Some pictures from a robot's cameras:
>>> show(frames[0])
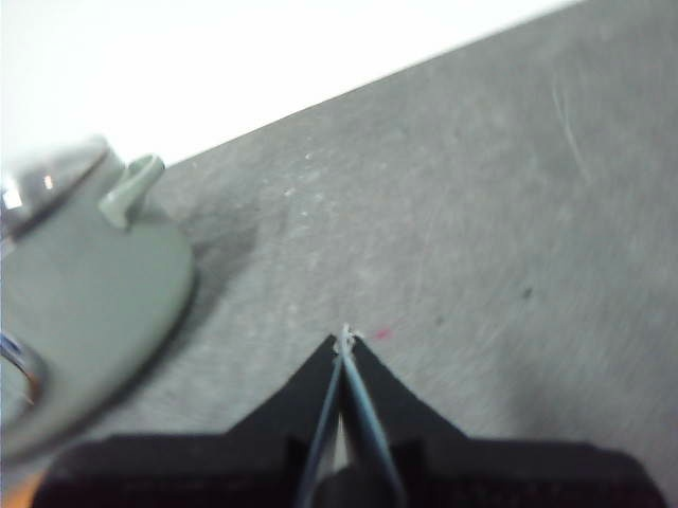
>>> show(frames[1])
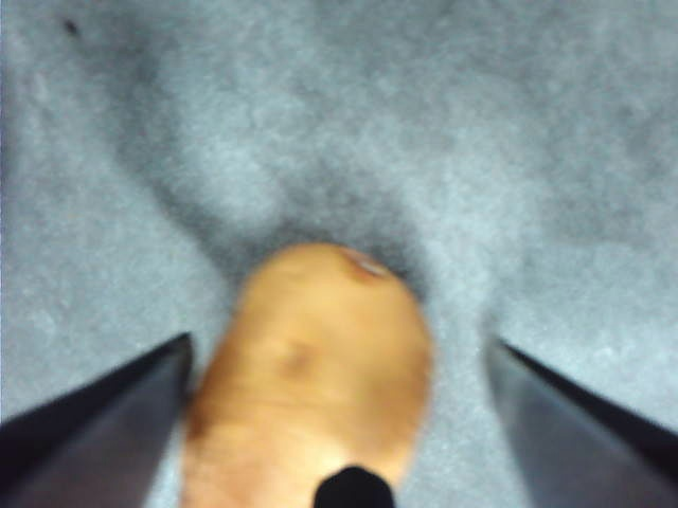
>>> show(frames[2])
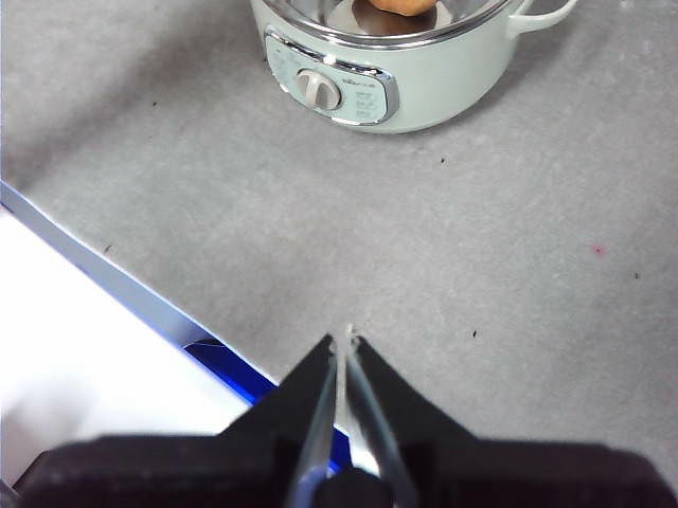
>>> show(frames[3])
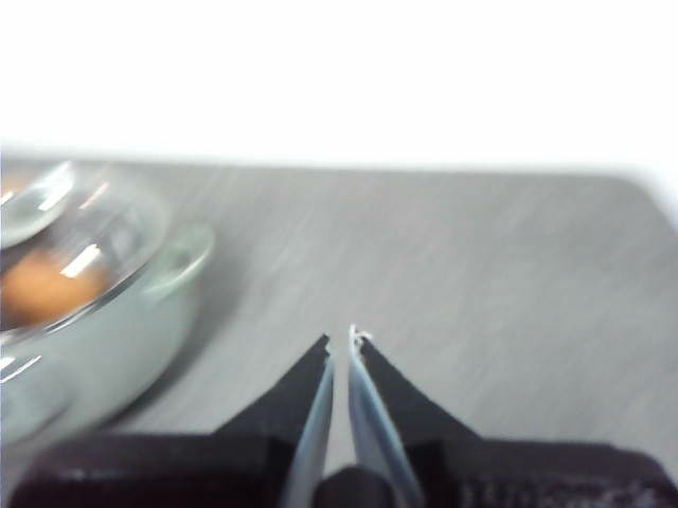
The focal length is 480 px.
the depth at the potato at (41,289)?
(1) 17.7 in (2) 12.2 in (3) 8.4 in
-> 1
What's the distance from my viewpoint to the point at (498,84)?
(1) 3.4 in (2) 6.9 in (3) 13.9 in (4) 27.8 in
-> 4
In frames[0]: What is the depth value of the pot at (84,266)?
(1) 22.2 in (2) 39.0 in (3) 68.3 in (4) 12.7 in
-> 4
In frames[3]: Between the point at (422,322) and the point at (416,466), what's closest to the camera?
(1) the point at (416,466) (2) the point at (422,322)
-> 1
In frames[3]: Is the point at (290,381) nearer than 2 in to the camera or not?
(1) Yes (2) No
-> 2
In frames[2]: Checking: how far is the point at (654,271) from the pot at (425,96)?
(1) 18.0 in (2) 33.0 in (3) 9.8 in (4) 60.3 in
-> 3
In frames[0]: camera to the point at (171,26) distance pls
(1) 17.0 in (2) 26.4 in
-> 2
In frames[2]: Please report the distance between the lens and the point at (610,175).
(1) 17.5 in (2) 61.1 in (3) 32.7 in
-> 1
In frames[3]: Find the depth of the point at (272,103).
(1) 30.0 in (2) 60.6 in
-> 1
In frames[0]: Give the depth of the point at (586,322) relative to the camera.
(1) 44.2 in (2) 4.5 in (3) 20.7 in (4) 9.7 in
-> 4
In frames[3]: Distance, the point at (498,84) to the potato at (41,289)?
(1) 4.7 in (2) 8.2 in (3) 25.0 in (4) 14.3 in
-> 3
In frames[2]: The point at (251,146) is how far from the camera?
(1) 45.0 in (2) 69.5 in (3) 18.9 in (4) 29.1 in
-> 3
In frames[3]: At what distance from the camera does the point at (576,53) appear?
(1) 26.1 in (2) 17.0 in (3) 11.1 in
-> 1
